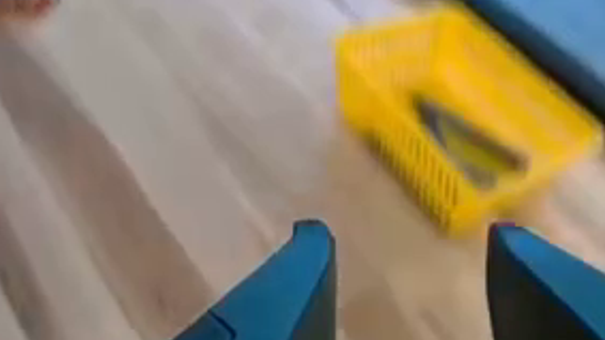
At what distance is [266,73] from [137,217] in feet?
0.503

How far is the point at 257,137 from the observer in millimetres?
454

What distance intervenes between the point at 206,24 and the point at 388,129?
181 millimetres

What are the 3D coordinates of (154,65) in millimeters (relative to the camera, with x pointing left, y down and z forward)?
(101, -73, 488)

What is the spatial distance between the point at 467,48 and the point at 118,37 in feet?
0.818

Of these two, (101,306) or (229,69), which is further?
(229,69)

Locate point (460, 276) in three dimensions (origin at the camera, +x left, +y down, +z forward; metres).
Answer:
(-0.093, 0.062, 0.401)

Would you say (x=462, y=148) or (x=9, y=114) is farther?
(x=462, y=148)

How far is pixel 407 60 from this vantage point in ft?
1.627

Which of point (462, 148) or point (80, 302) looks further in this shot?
point (462, 148)

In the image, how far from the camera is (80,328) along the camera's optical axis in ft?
1.146

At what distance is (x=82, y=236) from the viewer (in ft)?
1.262

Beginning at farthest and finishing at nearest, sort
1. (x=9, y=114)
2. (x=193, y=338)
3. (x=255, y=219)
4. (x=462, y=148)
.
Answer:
(x=462, y=148), (x=9, y=114), (x=255, y=219), (x=193, y=338)

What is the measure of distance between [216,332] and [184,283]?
31.1 cm

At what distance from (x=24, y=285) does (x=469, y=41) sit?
32.2cm

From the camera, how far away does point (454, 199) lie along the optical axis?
394mm

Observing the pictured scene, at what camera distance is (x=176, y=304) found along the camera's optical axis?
1.195ft

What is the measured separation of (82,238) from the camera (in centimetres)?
38.4

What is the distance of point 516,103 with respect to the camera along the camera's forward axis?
0.463 meters

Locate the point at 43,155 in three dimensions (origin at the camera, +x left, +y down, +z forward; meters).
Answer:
(0.151, -0.009, 0.419)

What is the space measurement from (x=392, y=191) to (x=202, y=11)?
0.702 ft

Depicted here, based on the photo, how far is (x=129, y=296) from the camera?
1.196 ft

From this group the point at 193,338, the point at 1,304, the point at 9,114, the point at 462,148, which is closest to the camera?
the point at 193,338
